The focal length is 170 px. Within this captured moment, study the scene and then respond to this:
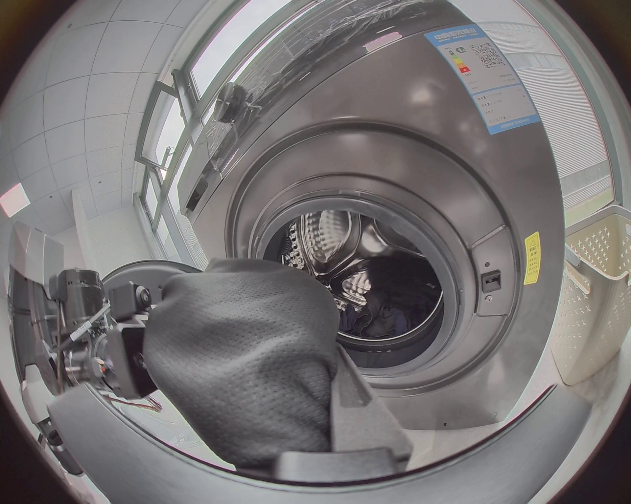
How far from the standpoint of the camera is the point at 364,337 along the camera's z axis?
13.16 inches

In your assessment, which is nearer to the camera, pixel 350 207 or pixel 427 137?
pixel 427 137

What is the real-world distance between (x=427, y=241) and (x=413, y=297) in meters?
0.228

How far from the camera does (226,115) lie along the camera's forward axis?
0.556 feet

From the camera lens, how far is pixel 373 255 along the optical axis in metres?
0.474

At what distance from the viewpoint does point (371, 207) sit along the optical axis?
0.157 meters

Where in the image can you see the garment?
[244,354]

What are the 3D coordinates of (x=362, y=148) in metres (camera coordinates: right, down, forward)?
(0.043, -0.095, 0.140)

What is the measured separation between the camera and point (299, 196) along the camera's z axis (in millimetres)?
194

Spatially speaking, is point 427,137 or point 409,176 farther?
point 409,176

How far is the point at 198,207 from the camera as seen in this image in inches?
11.78

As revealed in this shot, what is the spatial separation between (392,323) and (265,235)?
298 millimetres

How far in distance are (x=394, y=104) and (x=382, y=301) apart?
0.347 metres

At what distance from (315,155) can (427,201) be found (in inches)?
4.68

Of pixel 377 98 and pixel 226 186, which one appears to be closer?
pixel 377 98

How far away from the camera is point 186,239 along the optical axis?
1.998 m

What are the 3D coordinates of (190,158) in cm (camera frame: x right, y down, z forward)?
(-24.5, -18.3, 26.1)

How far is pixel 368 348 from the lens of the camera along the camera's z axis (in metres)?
0.305
